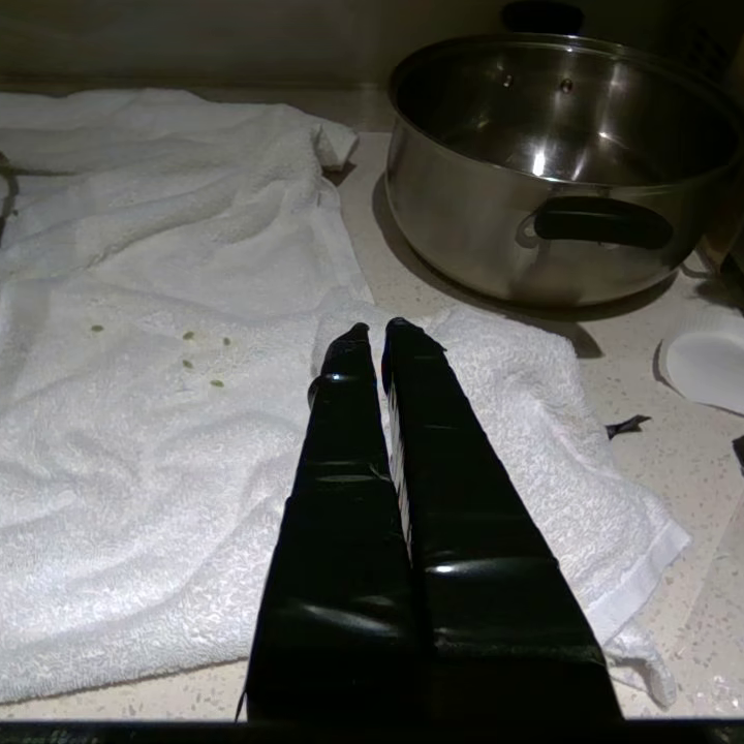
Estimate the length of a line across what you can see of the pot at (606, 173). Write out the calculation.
True span ≈ 22.2 cm
Endpoints: (388, 161), (729, 180)
Apparent span = √((729 − 388)² + (180 − 161)²) = 342 px
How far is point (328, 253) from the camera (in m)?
0.519
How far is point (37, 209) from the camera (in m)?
0.514
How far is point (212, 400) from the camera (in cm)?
40.1
